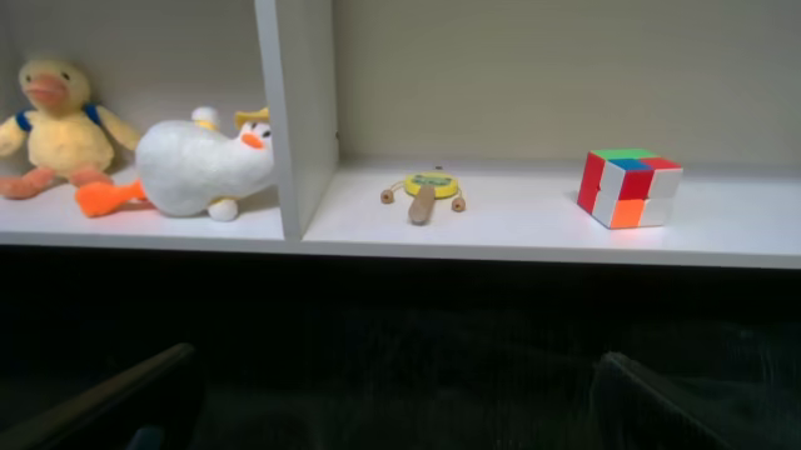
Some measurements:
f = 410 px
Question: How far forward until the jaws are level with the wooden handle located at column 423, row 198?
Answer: 0.25m.

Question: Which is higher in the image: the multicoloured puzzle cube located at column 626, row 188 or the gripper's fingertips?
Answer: The multicoloured puzzle cube located at column 626, row 188.

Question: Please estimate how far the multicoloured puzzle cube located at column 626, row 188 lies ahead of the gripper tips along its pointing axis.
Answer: 0.22m.

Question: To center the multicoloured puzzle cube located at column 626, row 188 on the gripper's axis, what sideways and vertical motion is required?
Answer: Right by 0.17m, then down by 0.04m.

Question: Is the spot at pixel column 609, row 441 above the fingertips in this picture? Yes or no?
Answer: No.

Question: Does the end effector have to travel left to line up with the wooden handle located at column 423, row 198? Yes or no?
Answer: No.

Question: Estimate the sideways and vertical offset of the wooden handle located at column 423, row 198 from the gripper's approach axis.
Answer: Right by 0.02m, then down by 0.07m.

